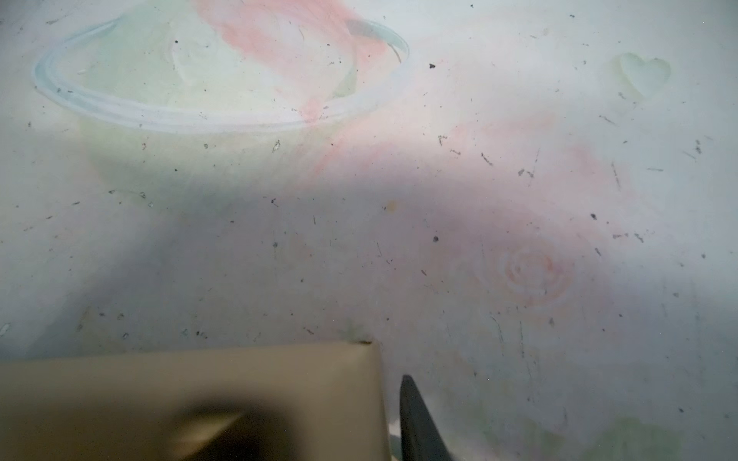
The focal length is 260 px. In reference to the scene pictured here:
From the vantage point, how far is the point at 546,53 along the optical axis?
0.617 feet

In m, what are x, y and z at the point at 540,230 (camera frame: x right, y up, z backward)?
(0.100, 0.006, -0.157)

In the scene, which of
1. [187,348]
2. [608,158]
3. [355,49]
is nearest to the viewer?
[187,348]

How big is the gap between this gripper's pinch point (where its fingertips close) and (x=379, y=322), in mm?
52

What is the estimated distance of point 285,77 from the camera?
18.7 centimetres

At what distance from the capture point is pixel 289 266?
154 millimetres

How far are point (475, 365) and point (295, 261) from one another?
0.114m

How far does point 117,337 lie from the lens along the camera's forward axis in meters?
0.147

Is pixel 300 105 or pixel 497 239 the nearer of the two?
pixel 497 239

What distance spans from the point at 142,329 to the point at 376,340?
0.134 metres

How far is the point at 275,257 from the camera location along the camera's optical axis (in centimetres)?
15.6

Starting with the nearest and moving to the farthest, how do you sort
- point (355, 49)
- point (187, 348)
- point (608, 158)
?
point (187, 348)
point (608, 158)
point (355, 49)

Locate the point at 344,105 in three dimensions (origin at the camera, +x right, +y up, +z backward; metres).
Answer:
(-0.021, 0.088, -0.180)

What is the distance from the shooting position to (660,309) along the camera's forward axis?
14.5 cm

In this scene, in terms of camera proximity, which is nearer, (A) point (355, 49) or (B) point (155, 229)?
(B) point (155, 229)

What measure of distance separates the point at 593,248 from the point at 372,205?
133 mm

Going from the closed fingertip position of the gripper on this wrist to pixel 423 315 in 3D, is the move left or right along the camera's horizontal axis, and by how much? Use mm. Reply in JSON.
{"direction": "right", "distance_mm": 28}

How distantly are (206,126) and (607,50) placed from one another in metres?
0.289

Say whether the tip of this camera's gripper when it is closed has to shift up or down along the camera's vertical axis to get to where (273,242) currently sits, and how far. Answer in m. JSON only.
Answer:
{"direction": "up", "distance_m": 0.050}

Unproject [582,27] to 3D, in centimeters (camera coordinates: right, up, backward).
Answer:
(15.3, 14.9, -19.3)

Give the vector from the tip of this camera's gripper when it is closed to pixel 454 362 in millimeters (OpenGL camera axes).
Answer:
(43, -11, -46)

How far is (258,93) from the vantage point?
0.604 feet

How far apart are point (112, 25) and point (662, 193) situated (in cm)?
40.5

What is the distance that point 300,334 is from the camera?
0.476ft

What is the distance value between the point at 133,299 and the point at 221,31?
7.47 inches

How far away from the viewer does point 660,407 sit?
0.438 feet

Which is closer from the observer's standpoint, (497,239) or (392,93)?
(497,239)
